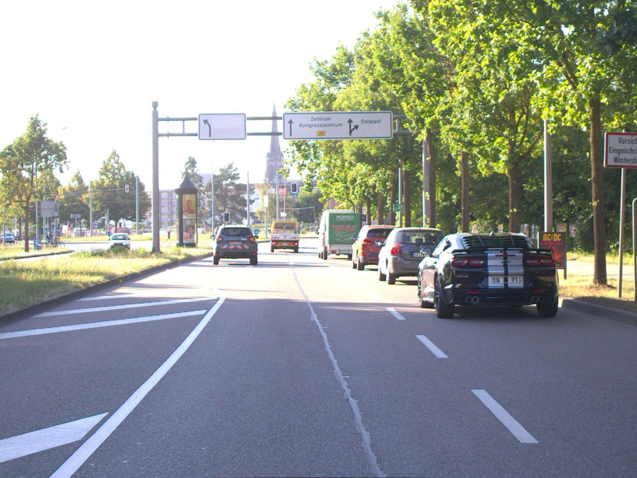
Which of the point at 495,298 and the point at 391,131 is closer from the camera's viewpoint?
the point at 495,298

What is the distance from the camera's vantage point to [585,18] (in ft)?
85.6

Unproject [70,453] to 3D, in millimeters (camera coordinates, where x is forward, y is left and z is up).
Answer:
(9032, 1644, -1412)

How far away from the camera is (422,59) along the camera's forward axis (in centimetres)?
4478

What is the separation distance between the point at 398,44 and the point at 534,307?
36.4 m

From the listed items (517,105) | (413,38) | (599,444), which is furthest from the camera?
(413,38)

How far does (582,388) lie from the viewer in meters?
12.7

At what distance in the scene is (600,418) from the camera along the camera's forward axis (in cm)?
1073

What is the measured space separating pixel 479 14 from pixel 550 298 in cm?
1217

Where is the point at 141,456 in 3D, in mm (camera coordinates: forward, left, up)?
(8935, 1161, -1413)

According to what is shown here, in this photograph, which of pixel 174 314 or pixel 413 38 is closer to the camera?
pixel 174 314

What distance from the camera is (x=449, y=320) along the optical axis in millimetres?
21057

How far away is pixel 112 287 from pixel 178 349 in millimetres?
14411

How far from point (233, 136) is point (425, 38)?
1697cm

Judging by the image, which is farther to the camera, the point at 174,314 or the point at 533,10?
the point at 533,10

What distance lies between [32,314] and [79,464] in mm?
12953

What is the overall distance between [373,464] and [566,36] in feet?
60.7

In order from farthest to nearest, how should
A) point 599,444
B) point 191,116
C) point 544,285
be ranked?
1. point 191,116
2. point 544,285
3. point 599,444

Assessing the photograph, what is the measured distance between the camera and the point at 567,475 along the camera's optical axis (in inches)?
330

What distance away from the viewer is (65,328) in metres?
19.4

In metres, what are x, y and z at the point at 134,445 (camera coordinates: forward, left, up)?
(9.39, 1.26, -1.41)

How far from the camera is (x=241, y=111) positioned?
64042mm

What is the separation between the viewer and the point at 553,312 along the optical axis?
2005 centimetres
